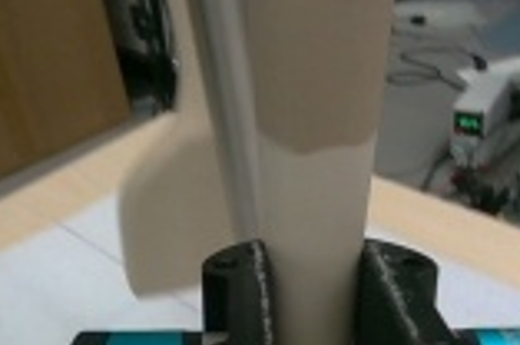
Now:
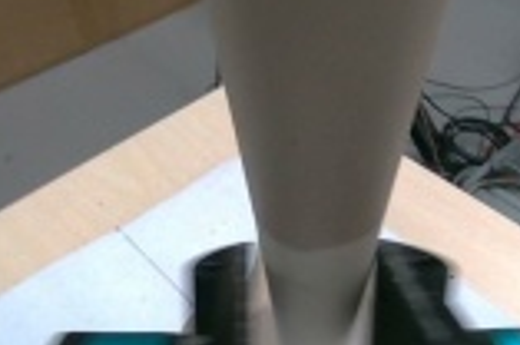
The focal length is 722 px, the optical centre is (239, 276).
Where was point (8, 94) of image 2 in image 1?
out of view
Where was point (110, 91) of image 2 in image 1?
hidden
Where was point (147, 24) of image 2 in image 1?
[80, 143]
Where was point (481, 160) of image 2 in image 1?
hidden
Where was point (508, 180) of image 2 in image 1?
hidden
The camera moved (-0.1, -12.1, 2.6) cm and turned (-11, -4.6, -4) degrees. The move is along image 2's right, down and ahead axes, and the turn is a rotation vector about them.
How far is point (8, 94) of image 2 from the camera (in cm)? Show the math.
In image 1: out of view, so can't triangulate
Depth by eye ≈ 195.1 cm
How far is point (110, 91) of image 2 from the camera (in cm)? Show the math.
In image 1: hidden, so can't triangulate
Depth by eye ≈ 188.8 cm
